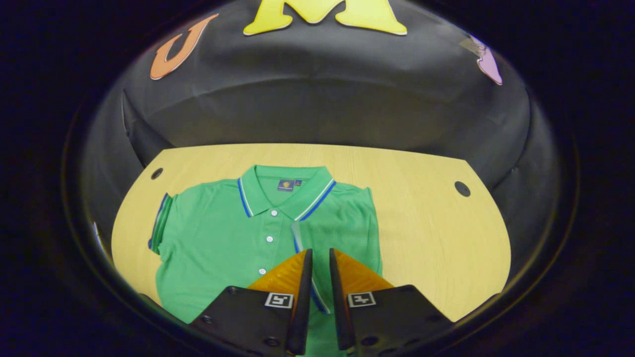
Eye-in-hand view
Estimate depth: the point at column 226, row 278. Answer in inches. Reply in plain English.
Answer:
The camera sees the point at column 226, row 278 at a depth of 5.8 in.
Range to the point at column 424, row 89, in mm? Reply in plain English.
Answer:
The z-distance from the camera to the point at column 424, row 89 is 237 mm.
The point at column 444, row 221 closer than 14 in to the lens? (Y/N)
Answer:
Y
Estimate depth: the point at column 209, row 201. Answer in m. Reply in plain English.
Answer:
The distance from the camera to the point at column 209, row 201 is 0.244 m.
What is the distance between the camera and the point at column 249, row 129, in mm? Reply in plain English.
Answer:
The depth of the point at column 249, row 129 is 366 mm.
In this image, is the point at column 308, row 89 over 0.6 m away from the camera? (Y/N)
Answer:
N
